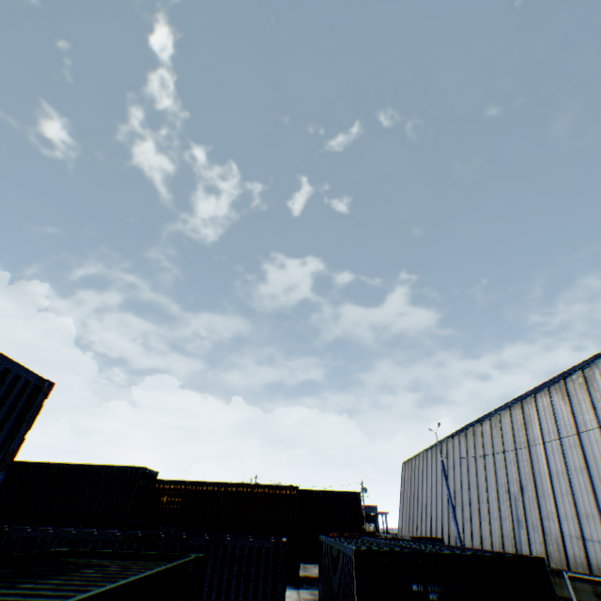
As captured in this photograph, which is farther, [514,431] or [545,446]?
[514,431]

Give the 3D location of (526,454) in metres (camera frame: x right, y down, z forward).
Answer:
(15.62, 10.62, 20.78)

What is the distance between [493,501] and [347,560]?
2045cm

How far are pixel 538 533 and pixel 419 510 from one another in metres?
20.8

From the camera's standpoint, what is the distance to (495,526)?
22.2 m

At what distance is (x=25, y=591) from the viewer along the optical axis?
2.89 meters

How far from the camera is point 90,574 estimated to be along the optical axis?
383 centimetres

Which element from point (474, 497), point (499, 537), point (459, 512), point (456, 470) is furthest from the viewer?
point (456, 470)

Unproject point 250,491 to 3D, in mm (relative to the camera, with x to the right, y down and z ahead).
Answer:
(-4112, 15640, 24594)

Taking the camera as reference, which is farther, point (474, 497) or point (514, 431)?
point (474, 497)

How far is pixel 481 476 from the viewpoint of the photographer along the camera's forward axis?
25312 mm

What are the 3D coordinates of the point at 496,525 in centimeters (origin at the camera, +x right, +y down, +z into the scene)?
(1440, 1654, 2209)

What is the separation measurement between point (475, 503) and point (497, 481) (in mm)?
3761

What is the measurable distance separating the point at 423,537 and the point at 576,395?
15.5 m

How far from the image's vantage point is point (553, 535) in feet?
56.3

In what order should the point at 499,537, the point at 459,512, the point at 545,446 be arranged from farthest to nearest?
the point at 459,512
the point at 499,537
the point at 545,446

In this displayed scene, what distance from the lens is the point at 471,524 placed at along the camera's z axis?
82.1ft

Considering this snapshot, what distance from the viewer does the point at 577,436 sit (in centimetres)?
1708

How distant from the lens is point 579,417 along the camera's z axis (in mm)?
17281

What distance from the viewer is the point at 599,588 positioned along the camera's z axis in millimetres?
14195

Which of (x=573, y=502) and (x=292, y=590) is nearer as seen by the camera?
(x=573, y=502)

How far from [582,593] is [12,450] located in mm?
24704

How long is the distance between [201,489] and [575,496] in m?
24.9
